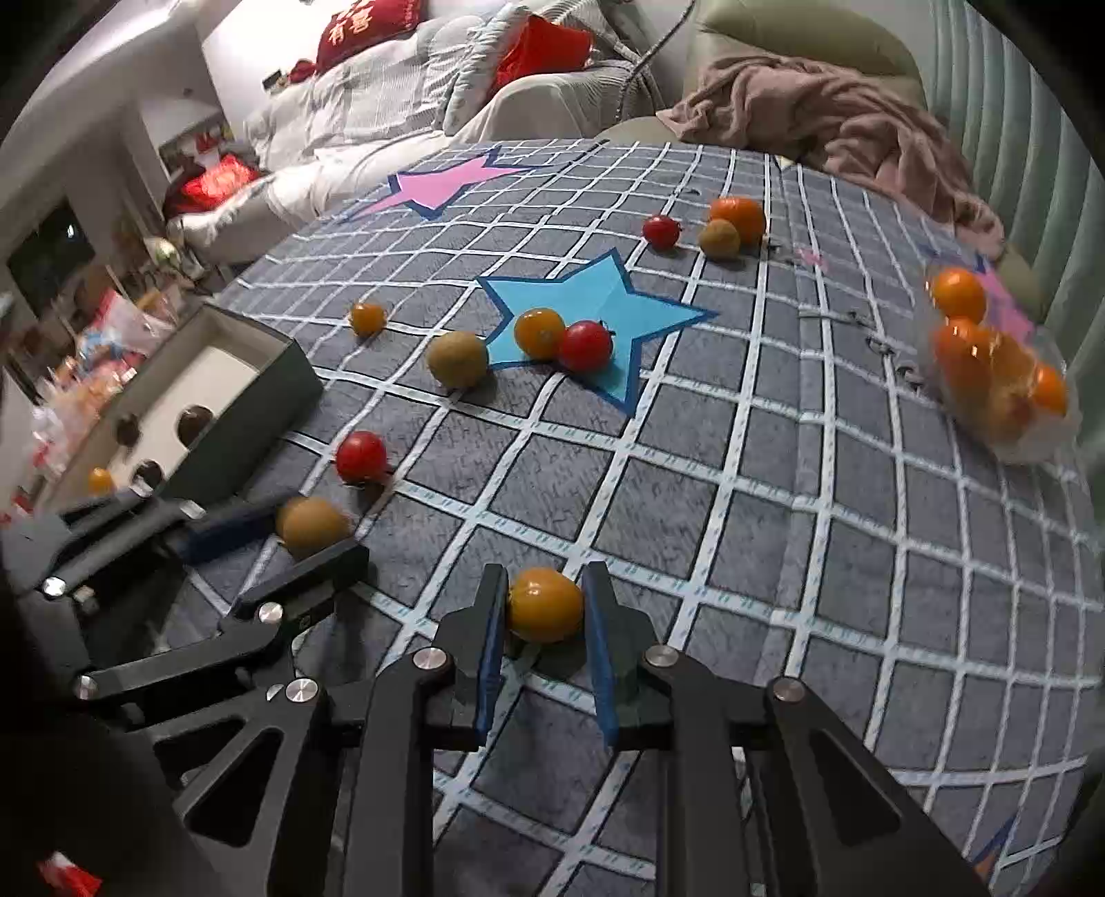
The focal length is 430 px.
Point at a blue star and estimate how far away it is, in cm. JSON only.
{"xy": [600, 291], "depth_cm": 21.3}
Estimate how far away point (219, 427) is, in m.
0.154
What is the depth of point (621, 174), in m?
0.326
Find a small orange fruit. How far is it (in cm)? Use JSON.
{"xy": [539, 328], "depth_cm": 17.5}
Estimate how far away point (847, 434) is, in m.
0.142
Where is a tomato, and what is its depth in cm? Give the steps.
Location: (585, 343)
Edges: (560, 343), (613, 350)
Size in pixels = √((613 - 560)² + (350 - 343)²) = 53 px
Physical size ≈ 2.2 cm
Depth = focal length · physical size / size in pixels = 430 · 2.2 / 53 = 17.8 cm
